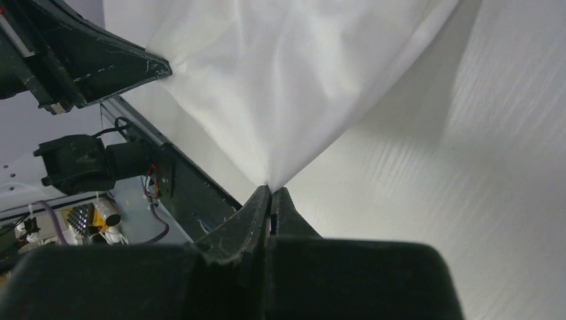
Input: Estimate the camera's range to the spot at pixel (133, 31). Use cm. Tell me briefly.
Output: The z-distance from the camera to the spot at pixel (133, 31) is 48 cm.
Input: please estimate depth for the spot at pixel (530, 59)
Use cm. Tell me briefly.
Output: Along the camera's viewing axis, the spot at pixel (530, 59) is 14 cm out.
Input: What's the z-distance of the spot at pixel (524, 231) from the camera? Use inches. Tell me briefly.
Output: Looking through the camera, the spot at pixel (524, 231) is about 6 in away.
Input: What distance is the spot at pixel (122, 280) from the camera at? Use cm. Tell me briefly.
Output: The spot at pixel (122, 280) has a depth from the camera of 3 cm.
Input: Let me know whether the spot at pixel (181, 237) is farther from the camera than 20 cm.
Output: Yes.
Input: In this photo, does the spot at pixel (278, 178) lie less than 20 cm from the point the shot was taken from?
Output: Yes.
